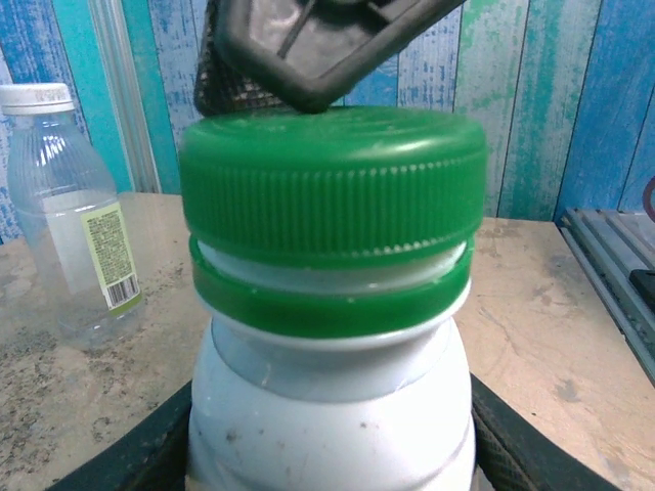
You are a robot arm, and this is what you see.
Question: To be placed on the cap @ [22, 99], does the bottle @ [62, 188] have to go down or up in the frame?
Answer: up

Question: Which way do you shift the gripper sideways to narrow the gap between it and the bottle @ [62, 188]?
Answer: left

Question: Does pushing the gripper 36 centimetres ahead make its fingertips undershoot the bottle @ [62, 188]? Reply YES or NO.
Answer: NO

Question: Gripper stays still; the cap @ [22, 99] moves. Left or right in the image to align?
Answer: right

